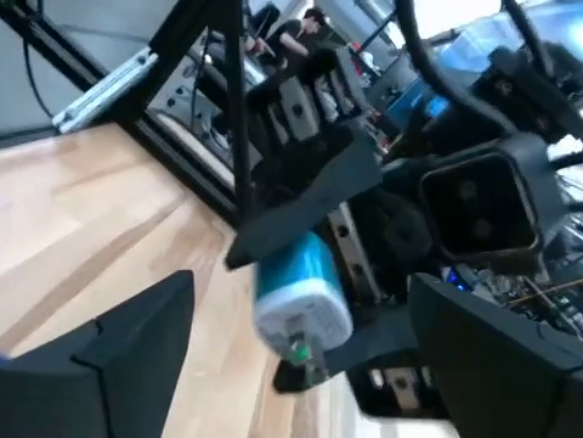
how far in front of the tool tip is the cylinder, along the approach
Give it in centimeters. Number only. 1.3
Where do I need to move, side to side and up and down, to be pointing at the cylinder in centimeters? left: 0.2; down: 1.1
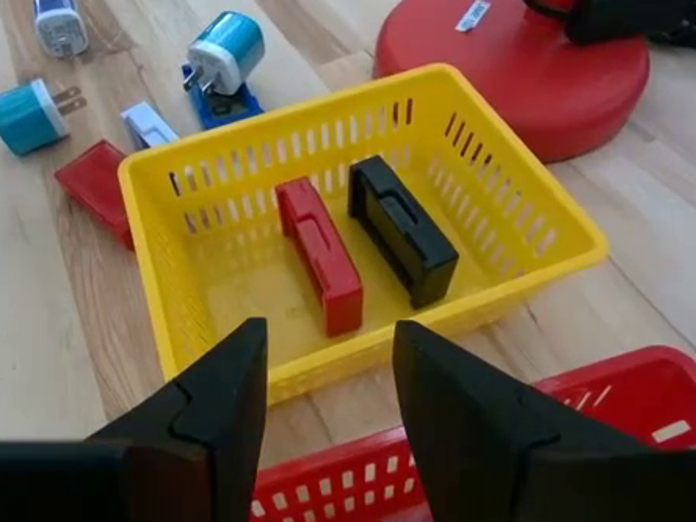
how far in front of the tool tip is the red tray at pixel (651, 400), along the approach
Give it in centimeters. Number only. 3.7
Where do I need to move, side to side and up and down, to be pointing at the red tray at pixel (651, 400) in centimeters? right: 10.4; down: 4.3
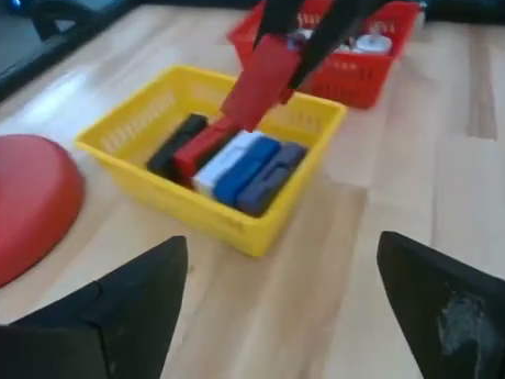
how far in front of the tool tip is the tray at pixel (310, 121), along the approach
Give it in centimeters. Number only. 15.4
Where do I need to move, side to side and up and down, to be pointing at the tray at pixel (310, 121) in centimeters? right: 2.8; up: 1.2
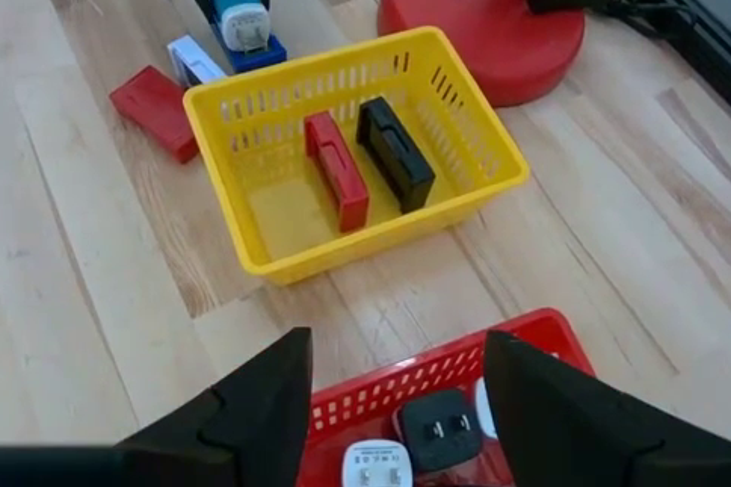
how far in front of the tool tip is the red block at pixel (336, 170), along the approach
Give it in centimeters. Number only. 17.5
Where do I need to move, side to side and up and down, to be pointing at the red block at pixel (336, 170) in centimeters? left: 2.1; up: 1.1
